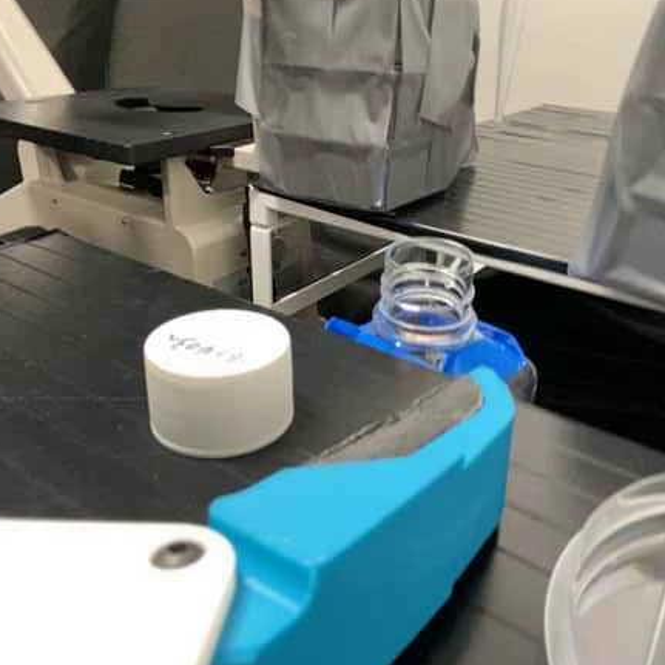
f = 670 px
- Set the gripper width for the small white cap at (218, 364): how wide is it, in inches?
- around 1.5in
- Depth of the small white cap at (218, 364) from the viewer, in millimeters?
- around 173mm
